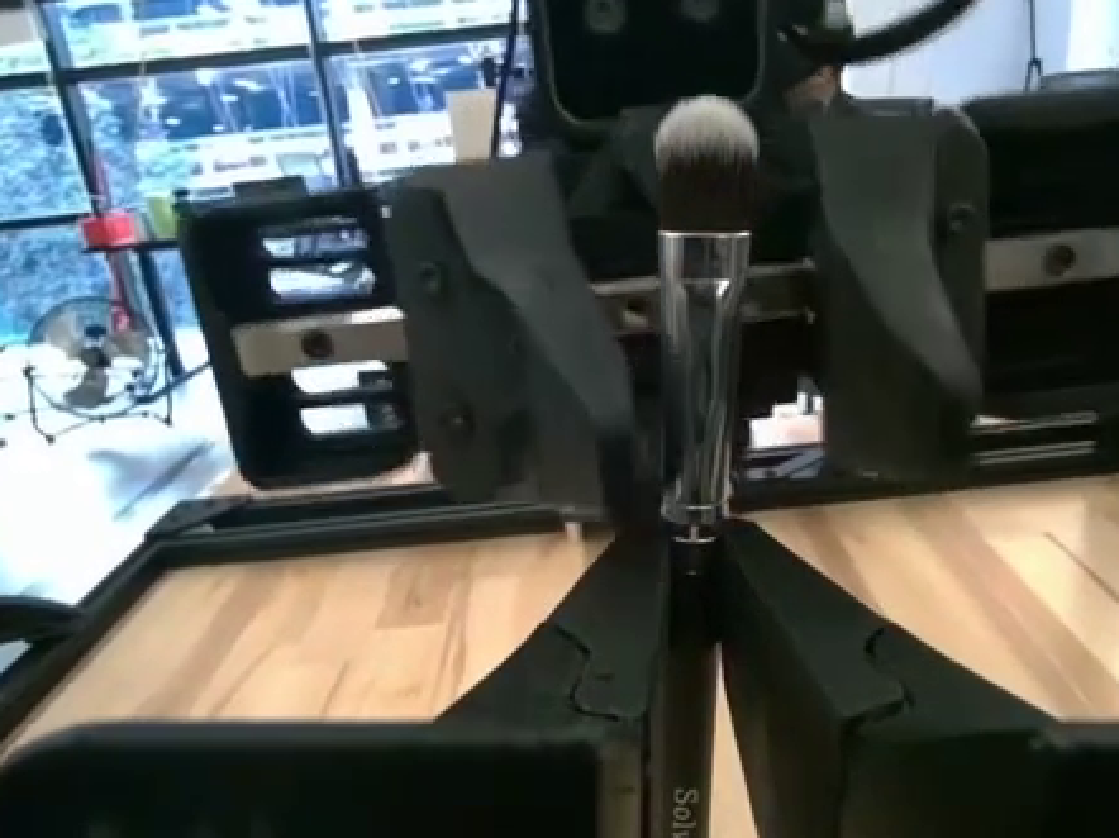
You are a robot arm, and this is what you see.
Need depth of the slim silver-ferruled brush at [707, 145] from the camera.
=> 8.9 centimeters.
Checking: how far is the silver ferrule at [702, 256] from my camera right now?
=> 9.3 centimeters.
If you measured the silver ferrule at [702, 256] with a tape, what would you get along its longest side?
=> 3.7 centimeters.
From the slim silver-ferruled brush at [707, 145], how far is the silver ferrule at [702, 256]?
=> 1.2 centimeters.
